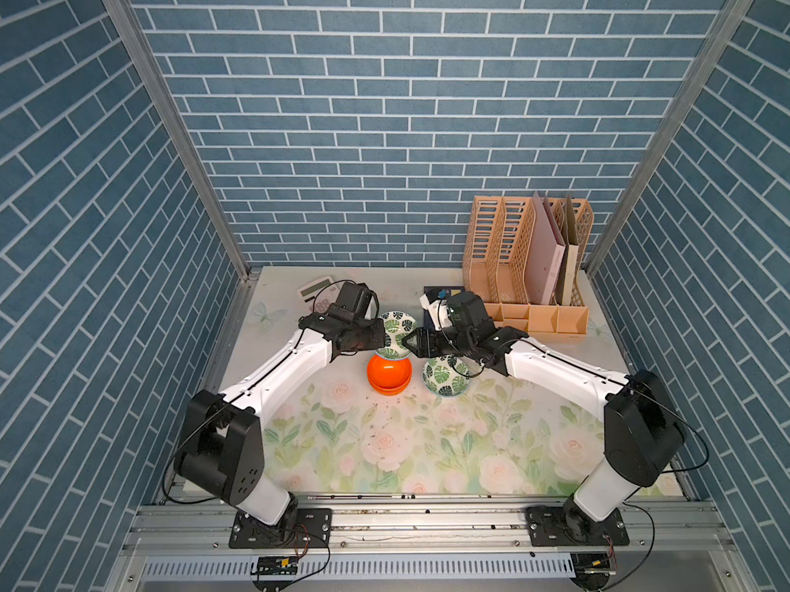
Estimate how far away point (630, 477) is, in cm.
48.4
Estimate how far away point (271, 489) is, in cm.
58.8
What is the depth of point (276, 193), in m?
1.047
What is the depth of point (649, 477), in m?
0.459
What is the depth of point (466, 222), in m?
1.124
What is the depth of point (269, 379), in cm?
49.8
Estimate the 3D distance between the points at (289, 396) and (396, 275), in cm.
74.4
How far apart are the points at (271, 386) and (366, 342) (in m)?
0.284
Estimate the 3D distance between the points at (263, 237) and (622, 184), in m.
1.086
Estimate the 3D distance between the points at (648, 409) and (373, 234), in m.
0.869
